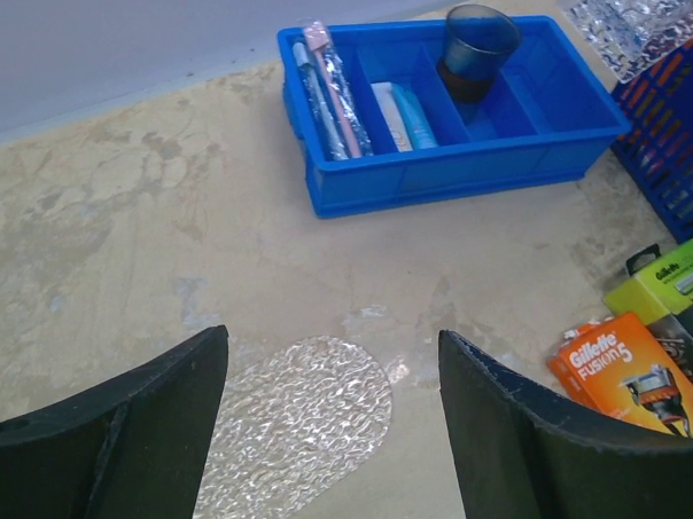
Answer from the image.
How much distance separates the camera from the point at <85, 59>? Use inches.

19 inches or so.

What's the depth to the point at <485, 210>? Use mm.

Close to 499 millimeters.

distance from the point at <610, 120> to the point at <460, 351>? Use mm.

My estimate is 478 millimeters.

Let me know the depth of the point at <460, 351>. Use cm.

Its depth is about 12 centimeters.

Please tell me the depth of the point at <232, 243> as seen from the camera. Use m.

The depth is 0.44 meters.

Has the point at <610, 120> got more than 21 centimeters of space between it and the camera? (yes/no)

yes

